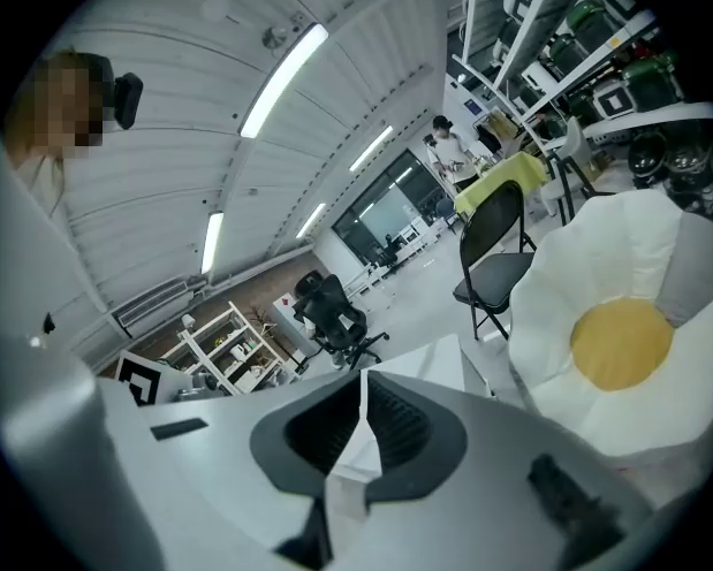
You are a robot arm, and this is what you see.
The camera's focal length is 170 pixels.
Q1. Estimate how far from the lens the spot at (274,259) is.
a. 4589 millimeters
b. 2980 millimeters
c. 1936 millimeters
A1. a

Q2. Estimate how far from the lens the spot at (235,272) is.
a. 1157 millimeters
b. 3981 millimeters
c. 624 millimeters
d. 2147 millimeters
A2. b

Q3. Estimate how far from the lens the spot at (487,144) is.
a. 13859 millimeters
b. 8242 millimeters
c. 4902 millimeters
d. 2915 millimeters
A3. d

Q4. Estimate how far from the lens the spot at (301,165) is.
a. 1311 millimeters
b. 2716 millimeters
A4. b

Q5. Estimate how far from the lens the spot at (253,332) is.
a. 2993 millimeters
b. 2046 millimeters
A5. a

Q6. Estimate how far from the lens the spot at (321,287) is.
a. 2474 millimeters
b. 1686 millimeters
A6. b

